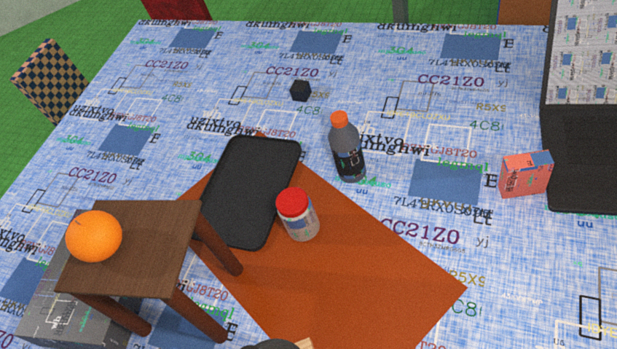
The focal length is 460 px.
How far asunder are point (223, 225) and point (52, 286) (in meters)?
0.320

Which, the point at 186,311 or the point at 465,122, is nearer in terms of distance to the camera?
the point at 186,311

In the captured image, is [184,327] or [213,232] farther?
[184,327]

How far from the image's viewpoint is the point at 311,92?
1074mm

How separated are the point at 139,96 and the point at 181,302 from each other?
0.739 m

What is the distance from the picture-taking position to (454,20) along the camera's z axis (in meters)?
2.397

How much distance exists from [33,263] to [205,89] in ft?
1.789

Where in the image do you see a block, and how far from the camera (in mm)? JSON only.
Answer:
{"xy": [300, 90], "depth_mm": 1035}

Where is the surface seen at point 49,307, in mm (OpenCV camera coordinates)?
(-453, 231, 806)

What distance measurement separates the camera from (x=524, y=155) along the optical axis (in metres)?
0.751

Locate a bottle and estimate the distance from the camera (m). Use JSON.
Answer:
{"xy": [346, 148], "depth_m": 0.815}

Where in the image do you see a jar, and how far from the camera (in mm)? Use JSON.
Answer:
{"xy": [297, 213], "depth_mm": 772}

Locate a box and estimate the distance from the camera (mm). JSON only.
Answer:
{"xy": [525, 173], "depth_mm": 752}

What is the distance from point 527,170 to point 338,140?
31.1 centimetres

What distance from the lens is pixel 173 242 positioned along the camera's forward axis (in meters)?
0.643

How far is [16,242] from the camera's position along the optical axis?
1.003 meters

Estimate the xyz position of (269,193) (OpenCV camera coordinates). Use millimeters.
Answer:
(-79, 38, 926)

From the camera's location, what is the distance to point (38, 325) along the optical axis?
0.789m

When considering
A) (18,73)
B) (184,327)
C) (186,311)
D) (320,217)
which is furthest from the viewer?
(18,73)

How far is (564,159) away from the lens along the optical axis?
2.679 ft

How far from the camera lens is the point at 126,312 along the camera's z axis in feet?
2.446
